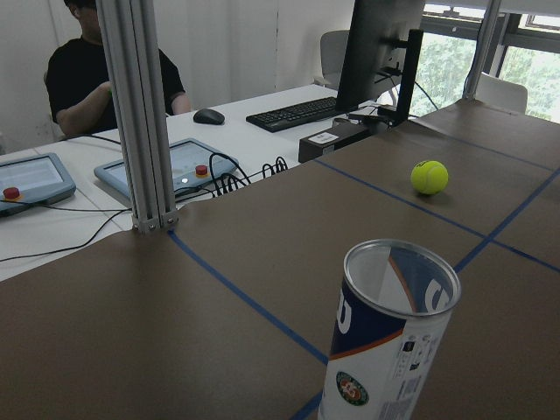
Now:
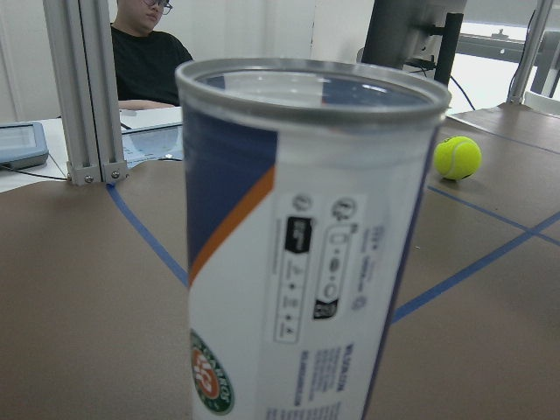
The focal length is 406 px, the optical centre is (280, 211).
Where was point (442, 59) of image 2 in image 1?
[407, 69]
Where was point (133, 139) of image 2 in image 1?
hidden
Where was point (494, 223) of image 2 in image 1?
[461, 234]
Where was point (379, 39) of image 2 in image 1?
[355, 61]
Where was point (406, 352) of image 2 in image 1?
hidden
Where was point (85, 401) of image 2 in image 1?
out of view
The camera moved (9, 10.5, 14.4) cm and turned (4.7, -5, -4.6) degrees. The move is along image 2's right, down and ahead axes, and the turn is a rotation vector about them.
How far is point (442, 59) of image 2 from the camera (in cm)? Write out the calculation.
Match in image 1: (407, 69)
Lens distortion: small
Corrected for the turn = (407, 69) rotated by (-4.7, 5, 4.6) degrees = (453, 113)
Disparity in y = 113 - 59 = 54 px
Pixels from centre = 113 - 211 = -98 px
Depth = (focal length × move down - pixels from centre × move ahead) / disparity = (406 × 10.5 - (-98) × 14.4) / 54 = (4263 - (-1411.2)) / 54 = 5674.2 / 54 = 105.1 cm
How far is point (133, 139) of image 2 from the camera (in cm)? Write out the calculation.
Match in image 1: hidden, so can't triangulate
Depth by eye ≈ 91.4 cm
